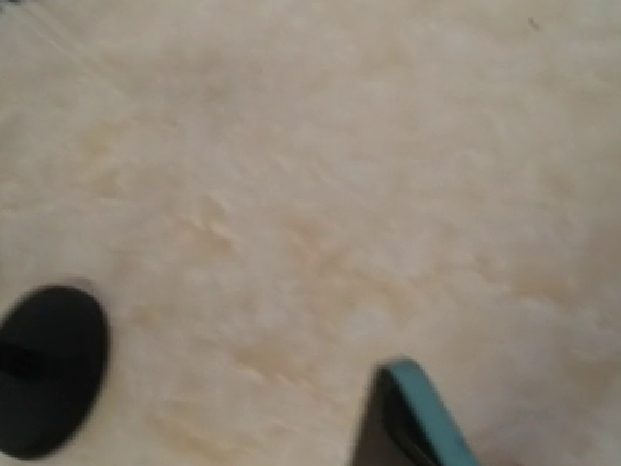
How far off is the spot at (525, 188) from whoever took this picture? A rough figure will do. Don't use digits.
Fourteen inches

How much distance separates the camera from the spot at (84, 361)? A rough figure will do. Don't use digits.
Seventeen inches

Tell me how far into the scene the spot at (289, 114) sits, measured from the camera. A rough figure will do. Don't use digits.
Eighteen inches

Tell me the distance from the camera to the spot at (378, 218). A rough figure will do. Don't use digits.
Fifteen inches

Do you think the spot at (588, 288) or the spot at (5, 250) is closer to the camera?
The spot at (588, 288)

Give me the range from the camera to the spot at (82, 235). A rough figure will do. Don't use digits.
Twenty inches

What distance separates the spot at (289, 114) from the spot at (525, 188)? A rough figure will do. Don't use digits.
Six inches

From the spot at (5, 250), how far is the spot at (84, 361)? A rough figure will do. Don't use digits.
Seven inches

